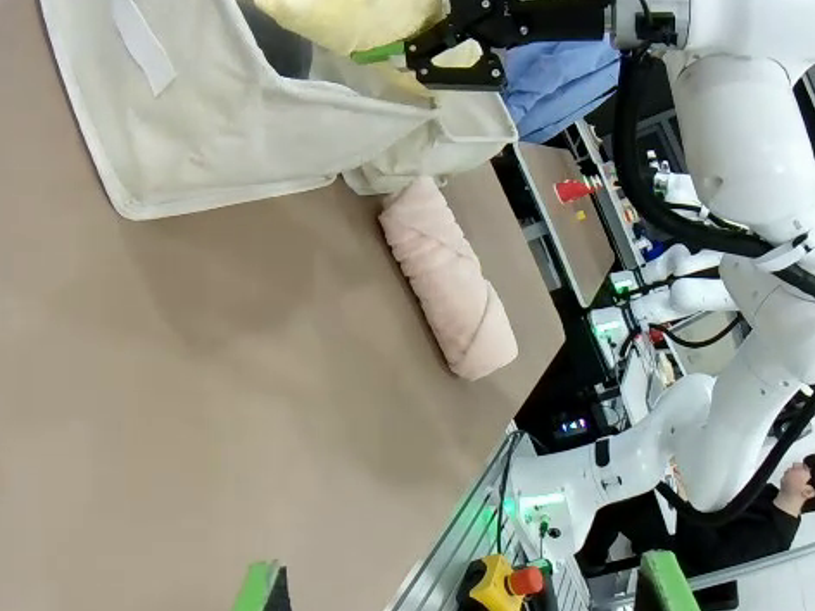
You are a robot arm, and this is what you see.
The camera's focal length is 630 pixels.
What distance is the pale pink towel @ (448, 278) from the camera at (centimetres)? 62.5
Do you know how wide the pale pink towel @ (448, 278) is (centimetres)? 7.5
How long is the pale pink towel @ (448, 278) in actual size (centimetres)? 20.9
